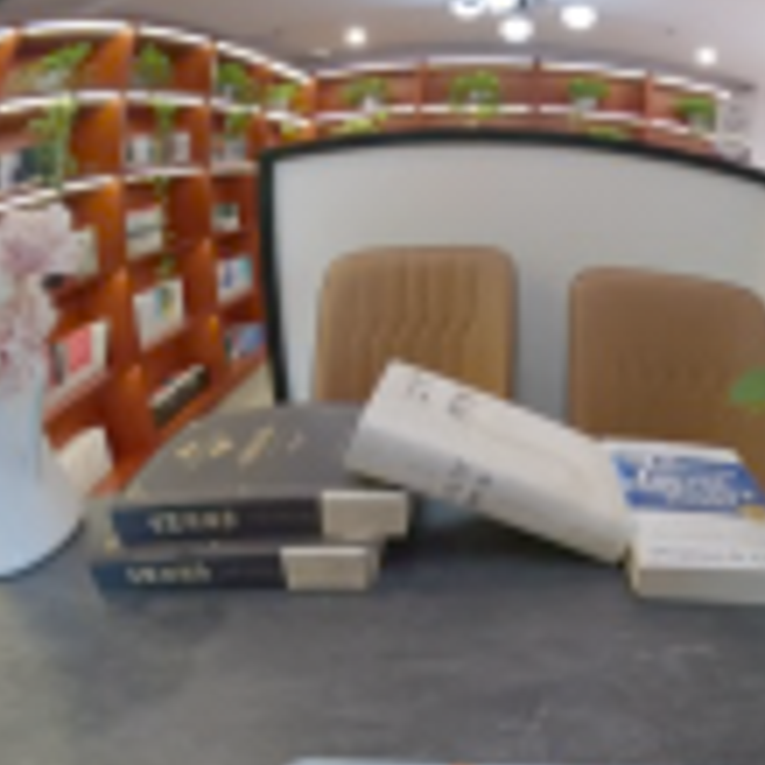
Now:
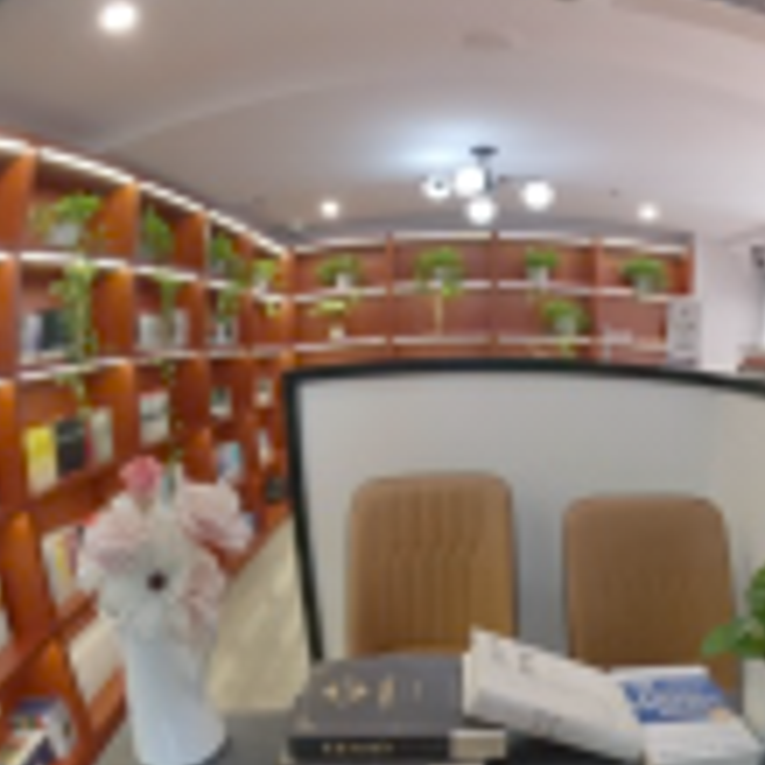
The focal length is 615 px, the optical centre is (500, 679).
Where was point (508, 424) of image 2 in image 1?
[517, 198]
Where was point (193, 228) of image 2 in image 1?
[197, 58]
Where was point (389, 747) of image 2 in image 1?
[232, 518]
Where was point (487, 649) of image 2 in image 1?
[403, 384]
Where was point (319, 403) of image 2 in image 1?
[296, 180]
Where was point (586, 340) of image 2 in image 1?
hidden
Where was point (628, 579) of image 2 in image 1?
[647, 364]
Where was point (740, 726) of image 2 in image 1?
out of view
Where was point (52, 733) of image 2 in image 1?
hidden
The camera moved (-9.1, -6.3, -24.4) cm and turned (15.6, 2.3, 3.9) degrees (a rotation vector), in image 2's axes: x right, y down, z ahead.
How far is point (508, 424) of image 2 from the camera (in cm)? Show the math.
Same point in image 1: (517, 198)
Lens distortion: too large to triangulate
Depth ≈ 149.2 cm
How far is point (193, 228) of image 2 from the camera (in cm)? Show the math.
Same point in image 1: (197, 58)
Lens distortion: too large to triangulate
Depth ≈ 218.2 cm
